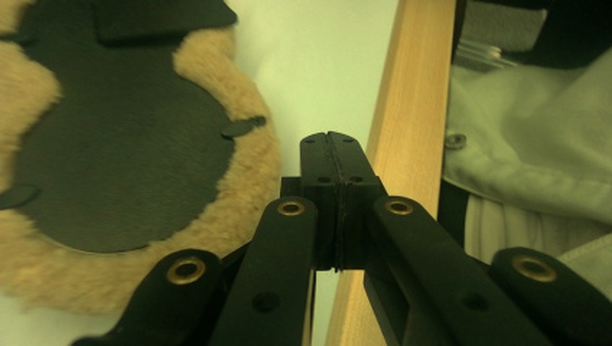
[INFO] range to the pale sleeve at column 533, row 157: 223 millimeters.
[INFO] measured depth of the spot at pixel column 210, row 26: 189 millimeters.
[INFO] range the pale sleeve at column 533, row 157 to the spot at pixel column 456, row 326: 229 millimeters.
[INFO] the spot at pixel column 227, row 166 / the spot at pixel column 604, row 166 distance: 227 millimeters.
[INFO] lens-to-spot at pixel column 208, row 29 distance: 190 millimeters.
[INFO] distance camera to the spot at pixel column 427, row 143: 206 millimeters.
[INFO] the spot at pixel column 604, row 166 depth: 191 millimeters.
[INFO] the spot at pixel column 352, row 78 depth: 203 millimeters.
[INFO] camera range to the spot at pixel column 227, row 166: 162 millimeters.
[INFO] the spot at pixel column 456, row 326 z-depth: 47 millimeters.
